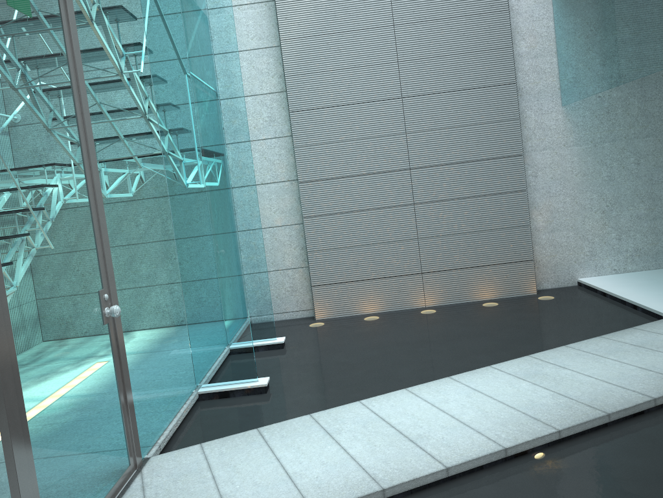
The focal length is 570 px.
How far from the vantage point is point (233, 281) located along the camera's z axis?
3423 millimetres

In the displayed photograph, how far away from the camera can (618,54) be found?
4042 millimetres

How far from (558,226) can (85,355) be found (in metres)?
4.33

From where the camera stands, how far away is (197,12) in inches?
130

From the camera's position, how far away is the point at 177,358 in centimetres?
320

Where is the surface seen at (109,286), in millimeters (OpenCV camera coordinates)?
(-936, 244, 2423)

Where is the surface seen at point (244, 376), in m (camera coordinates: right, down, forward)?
(-0.53, 0.89, 3.46)

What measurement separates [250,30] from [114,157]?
9.57ft

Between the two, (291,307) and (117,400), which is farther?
(291,307)

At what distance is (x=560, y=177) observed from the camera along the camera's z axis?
17.1ft

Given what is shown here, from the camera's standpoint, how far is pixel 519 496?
203cm

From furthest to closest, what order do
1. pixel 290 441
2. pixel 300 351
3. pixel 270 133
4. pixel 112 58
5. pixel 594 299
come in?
1. pixel 270 133
2. pixel 594 299
3. pixel 300 351
4. pixel 112 58
5. pixel 290 441

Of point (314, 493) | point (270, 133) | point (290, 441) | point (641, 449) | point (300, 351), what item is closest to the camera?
point (314, 493)

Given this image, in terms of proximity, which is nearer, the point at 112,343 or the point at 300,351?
the point at 112,343

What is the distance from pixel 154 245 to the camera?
3048 mm

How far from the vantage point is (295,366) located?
152 inches

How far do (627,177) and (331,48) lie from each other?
291 cm

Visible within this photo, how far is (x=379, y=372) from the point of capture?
3.54 meters

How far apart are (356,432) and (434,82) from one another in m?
3.34

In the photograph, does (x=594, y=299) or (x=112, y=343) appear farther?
(x=594, y=299)

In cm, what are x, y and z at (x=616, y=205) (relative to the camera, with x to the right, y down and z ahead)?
(259, -21, 522)

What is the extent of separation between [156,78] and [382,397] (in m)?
2.20

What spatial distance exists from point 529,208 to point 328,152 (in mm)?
1903
